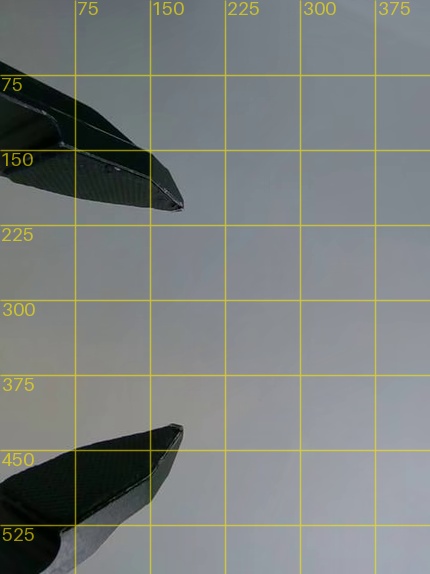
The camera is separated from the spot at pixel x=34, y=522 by 6.6 centimetres.
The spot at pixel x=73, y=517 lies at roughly 6.6 centimetres from the camera.
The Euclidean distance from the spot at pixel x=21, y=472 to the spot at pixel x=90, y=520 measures 2.7 centimetres.
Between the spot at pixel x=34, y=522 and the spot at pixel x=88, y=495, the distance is 1.0 centimetres.
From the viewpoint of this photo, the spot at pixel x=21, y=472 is 8.4 centimetres away.
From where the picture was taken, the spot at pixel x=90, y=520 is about 6.8 centimetres away.
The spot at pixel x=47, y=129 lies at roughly 6.5 centimetres from the camera.
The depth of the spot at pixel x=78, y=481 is 7.9 centimetres.
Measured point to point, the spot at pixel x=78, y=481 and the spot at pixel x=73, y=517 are 1.3 centimetres apart.
